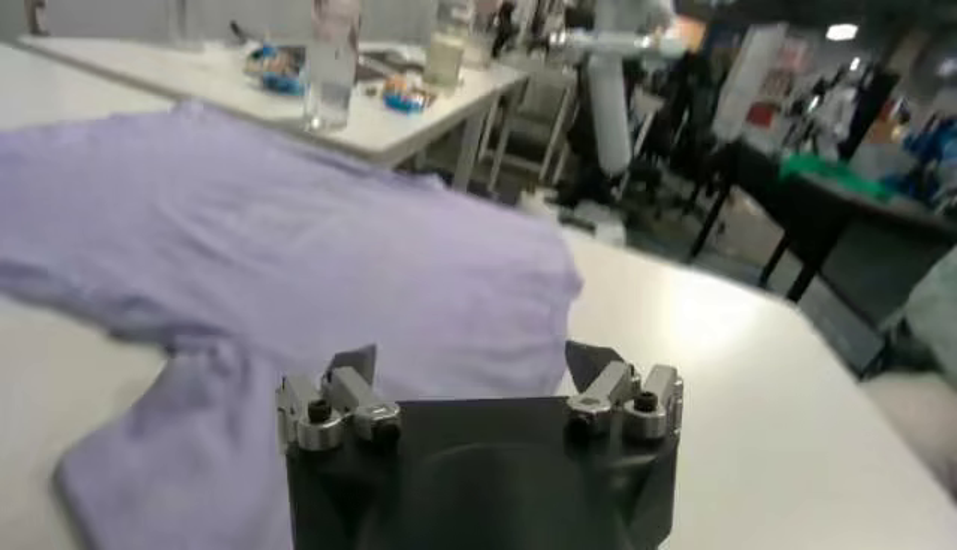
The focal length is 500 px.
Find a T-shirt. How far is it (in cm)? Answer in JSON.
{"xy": [286, 241], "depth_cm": 36.5}
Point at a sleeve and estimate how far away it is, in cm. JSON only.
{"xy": [166, 450], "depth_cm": 21.4}
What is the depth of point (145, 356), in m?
0.25
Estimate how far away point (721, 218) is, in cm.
299.1
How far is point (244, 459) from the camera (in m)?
0.22
